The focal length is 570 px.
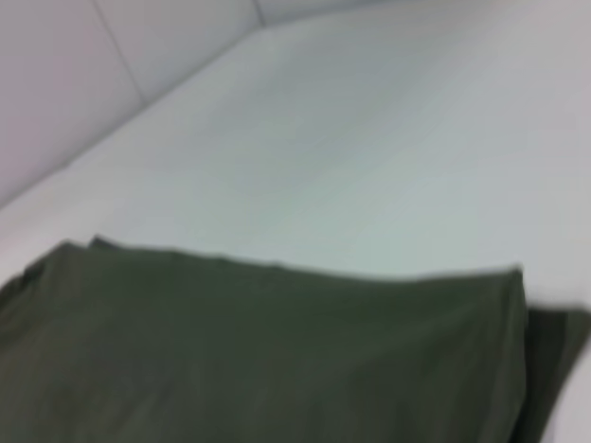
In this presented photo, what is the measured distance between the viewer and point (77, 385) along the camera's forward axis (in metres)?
0.466

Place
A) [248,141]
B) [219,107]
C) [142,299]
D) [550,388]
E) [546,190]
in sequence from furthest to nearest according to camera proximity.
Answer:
[219,107]
[248,141]
[142,299]
[546,190]
[550,388]

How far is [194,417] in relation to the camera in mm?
389

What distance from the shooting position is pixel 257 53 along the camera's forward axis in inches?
45.99

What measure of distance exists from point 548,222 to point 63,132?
84.3cm

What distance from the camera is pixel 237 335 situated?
0.446 m

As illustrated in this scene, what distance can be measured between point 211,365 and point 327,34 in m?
0.821

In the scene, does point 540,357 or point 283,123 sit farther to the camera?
point 283,123

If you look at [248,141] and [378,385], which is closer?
[378,385]

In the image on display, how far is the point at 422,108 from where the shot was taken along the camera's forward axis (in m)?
0.669

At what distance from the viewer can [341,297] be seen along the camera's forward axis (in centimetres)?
43.7

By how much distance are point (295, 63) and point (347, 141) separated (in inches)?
15.69

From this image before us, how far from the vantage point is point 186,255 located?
57.9 centimetres

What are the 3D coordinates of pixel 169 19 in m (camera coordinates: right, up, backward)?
(-0.254, 0.407, -1.166)

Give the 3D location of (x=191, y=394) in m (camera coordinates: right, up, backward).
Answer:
(-0.073, -0.123, -0.409)

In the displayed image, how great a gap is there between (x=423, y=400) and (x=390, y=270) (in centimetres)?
12.7

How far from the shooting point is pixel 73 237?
28.71 inches
